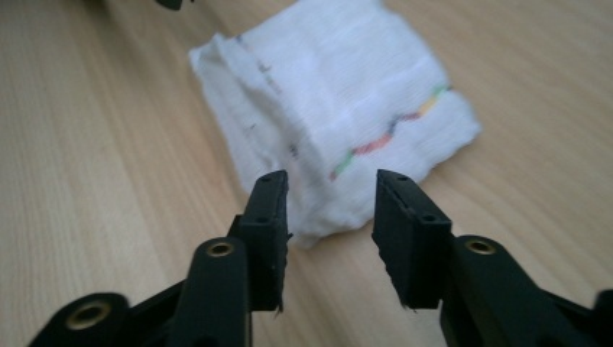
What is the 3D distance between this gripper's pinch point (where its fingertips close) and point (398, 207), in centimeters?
3.7

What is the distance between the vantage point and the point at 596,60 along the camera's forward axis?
0.237 meters

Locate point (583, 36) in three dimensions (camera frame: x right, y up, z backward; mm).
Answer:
(224, 110, -253)

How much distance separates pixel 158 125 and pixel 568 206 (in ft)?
0.763

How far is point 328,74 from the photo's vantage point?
17.3cm

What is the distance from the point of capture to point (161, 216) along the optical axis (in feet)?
0.501

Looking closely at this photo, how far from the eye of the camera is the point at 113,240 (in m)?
0.145

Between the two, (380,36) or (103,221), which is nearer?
(103,221)

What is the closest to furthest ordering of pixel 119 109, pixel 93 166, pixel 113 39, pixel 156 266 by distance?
pixel 156 266 < pixel 93 166 < pixel 119 109 < pixel 113 39

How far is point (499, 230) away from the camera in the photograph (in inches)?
6.24

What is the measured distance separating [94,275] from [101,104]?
105 mm

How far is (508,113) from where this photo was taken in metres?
0.202

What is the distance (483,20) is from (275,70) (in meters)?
0.194

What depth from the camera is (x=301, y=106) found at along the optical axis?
16.6 centimetres

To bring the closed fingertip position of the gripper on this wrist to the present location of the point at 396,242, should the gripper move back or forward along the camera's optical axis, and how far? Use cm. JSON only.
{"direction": "back", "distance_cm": 3.2}

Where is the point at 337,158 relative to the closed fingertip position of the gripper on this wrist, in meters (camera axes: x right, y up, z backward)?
(0.007, 0.014, -0.042)

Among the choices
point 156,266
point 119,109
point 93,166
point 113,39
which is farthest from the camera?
point 113,39

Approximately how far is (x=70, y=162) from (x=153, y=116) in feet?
0.162

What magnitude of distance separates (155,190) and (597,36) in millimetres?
348

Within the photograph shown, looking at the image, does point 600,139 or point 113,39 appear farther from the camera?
point 113,39

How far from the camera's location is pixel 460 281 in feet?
0.205

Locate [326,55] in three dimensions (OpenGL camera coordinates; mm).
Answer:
(11, 67, -180)

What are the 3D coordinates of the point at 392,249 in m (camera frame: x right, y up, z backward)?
(0.023, -0.020, -0.083)

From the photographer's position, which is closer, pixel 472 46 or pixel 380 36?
pixel 380 36

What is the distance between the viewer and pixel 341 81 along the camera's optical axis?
170 mm

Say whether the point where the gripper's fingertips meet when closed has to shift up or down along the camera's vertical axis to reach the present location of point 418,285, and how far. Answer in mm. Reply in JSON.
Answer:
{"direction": "down", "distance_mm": 20}

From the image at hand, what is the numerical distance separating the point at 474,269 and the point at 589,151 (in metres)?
0.193
